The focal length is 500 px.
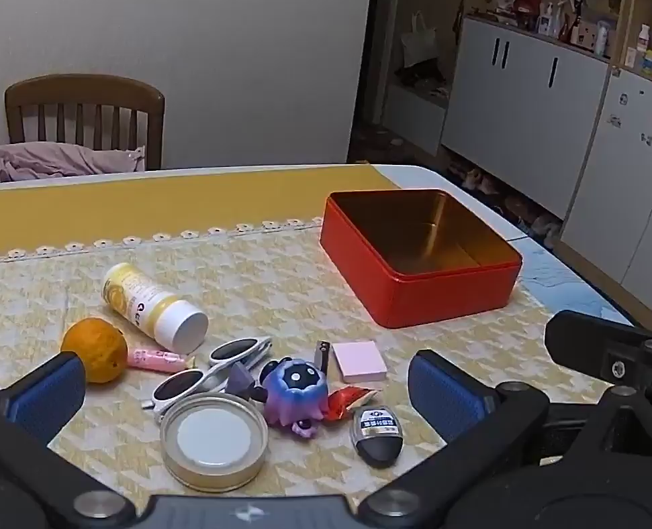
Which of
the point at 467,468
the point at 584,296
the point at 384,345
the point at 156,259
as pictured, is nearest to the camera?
the point at 467,468

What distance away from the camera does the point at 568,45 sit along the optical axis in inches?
80.96

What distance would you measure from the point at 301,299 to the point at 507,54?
238.2cm

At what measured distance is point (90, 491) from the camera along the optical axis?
60mm

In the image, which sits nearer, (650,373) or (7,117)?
(650,373)

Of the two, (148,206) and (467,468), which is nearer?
(467,468)

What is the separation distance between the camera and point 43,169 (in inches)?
40.42

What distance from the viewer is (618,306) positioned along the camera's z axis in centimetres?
205.4

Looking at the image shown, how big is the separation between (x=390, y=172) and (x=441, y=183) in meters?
0.10

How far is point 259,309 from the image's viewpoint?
50.2 centimetres

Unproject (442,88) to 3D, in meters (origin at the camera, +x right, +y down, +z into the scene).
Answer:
(0.774, -1.109, 3.041)

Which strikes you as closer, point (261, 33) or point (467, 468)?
point (467, 468)

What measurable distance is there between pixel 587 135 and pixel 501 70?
2.068 ft

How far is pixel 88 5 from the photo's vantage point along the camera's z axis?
106.3 cm

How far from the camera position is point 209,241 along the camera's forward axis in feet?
1.94

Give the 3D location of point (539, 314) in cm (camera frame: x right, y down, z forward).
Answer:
(26.0, 6.2, 57.0)

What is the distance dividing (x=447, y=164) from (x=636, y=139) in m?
1.35

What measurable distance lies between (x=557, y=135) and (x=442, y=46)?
126.8 cm

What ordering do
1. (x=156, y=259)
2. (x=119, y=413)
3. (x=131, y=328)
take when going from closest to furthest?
1. (x=119, y=413)
2. (x=131, y=328)
3. (x=156, y=259)

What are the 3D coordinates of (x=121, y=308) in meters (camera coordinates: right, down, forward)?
(-0.184, 0.042, 0.429)

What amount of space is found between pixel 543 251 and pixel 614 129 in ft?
5.43

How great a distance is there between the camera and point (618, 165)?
6.396 ft

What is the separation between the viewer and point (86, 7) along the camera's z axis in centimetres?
106.5
